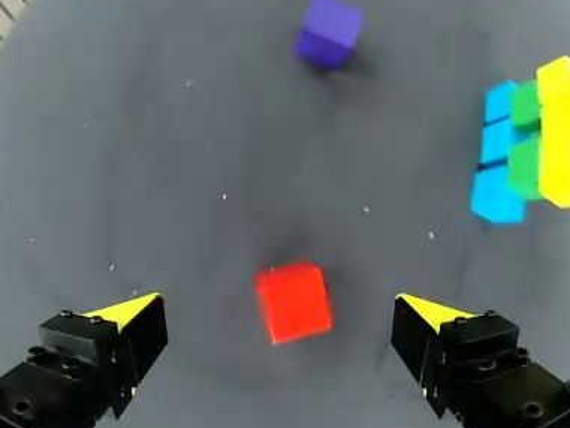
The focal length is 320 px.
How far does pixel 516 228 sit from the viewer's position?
203mm

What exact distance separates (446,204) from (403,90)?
0.081 metres

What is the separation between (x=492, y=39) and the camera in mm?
213

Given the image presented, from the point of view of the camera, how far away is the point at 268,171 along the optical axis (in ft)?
0.563

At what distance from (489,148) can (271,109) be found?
0.159 m

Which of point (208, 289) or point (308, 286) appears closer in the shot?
point (308, 286)

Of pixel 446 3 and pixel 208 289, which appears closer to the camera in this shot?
pixel 208 289

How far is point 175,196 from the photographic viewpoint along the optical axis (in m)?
0.163

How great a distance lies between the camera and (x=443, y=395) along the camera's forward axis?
0.219 ft

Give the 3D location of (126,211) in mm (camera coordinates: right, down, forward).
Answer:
(-86, 0, 158)

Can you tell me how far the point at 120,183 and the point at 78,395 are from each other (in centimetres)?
13.0

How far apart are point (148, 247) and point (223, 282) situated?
4.4cm

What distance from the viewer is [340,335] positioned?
0.174 meters

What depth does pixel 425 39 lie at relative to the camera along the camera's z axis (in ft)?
0.646

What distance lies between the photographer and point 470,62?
204mm

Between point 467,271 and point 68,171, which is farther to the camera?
point 467,271

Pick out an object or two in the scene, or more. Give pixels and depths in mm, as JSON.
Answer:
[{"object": "red cube", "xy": [292, 301], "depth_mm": 139}]

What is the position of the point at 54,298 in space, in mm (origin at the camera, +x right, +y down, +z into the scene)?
(-137, 53, 147)
